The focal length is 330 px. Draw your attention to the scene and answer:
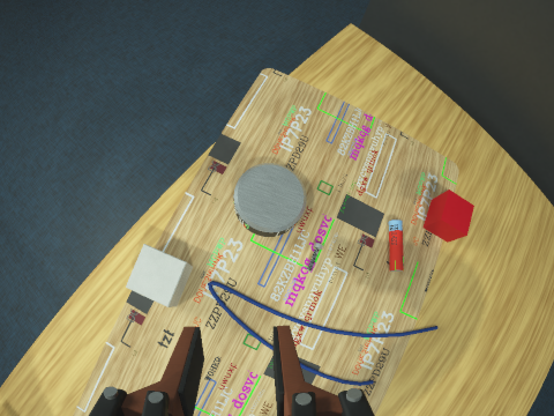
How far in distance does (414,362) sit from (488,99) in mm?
503

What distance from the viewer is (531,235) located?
0.45 meters

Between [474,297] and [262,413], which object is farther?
[474,297]

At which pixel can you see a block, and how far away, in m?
(159,276), 0.320 m

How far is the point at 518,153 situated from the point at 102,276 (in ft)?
2.58

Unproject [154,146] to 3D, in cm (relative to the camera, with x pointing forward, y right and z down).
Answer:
(131.4, -52.3, -26.4)

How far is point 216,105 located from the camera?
140.1cm

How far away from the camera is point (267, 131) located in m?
0.44

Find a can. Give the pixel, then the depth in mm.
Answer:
(269, 199), 374 mm

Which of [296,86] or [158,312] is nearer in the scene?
[158,312]

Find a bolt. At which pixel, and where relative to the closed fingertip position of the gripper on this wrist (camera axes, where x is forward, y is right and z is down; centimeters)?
[315, 253], offset (26.3, 6.3, -0.1)

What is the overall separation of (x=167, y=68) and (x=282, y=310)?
142.7cm

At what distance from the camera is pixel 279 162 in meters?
0.43

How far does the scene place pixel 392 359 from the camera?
37.2cm

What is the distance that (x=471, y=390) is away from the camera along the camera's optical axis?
36.9 cm

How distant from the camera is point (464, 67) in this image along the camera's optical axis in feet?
1.71

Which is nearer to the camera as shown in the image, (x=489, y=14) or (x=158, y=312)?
(x=158, y=312)

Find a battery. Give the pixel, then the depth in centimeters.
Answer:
[396,245], 39.6 centimeters

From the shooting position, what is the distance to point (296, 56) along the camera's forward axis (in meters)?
1.53

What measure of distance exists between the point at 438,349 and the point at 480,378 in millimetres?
102

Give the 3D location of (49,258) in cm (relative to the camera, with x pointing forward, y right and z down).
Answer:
(112.5, -94.7, 21.0)
